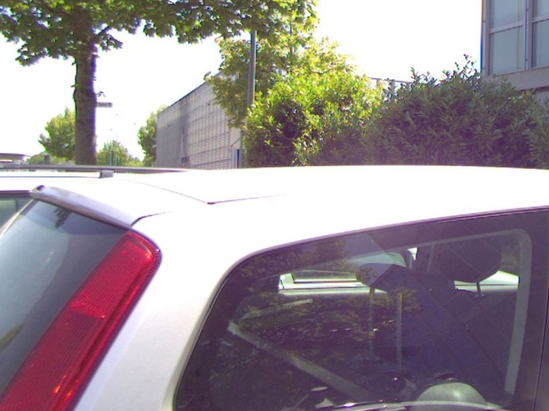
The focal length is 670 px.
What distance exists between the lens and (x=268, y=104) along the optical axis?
13566mm

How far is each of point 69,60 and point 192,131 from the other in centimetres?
4799

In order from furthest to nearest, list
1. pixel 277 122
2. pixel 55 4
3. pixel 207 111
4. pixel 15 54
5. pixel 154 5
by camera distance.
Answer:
pixel 207 111 → pixel 277 122 → pixel 15 54 → pixel 55 4 → pixel 154 5

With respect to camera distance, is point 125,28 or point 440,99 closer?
point 440,99

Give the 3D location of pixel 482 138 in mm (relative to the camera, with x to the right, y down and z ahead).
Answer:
(2755, -858, 8610)

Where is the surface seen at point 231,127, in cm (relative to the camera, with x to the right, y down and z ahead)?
(-121, -229, 2083)

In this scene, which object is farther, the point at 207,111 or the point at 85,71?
the point at 207,111

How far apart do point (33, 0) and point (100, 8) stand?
121cm

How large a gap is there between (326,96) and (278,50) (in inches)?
244

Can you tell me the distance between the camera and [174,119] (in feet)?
215

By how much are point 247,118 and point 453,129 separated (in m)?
5.64

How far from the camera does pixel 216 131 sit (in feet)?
163

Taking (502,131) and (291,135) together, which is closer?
(502,131)

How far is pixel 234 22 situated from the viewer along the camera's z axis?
9.79 m

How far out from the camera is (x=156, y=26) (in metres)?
12.0

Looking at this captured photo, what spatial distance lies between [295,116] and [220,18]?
3268mm

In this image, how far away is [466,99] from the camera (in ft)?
28.9

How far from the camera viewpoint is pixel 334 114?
39.1 feet

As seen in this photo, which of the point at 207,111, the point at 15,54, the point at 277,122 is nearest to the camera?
the point at 15,54

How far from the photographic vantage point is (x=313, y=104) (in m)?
13.2

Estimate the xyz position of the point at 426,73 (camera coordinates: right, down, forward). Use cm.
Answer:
(230, -194, 997)

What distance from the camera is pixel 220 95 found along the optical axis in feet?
64.8

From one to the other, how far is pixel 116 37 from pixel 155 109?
68.3m
